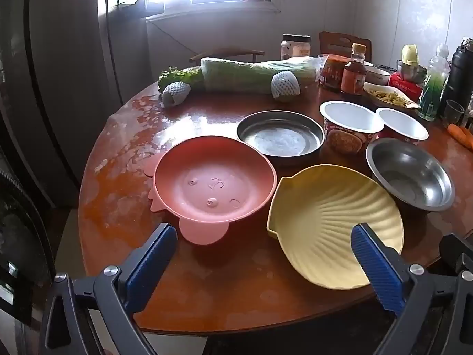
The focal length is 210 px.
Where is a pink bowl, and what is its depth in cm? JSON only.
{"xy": [211, 181], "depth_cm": 25.8}
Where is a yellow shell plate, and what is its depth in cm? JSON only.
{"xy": [318, 205], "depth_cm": 23.4}
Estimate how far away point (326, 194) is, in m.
0.245
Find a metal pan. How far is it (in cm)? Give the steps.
Pixel: (287, 136)
Opposite edges: (237, 132), (323, 141)
Size in the image = sqrt((323 - 237)^2 + (141 - 132)^2) = 86 px
Actual size ≈ 13.9 cm
Distance = focal length * actual size / size in the image = 210 * 13.9 / 86 = 33.9 cm
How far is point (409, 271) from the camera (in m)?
0.063
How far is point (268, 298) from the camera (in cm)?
15.7
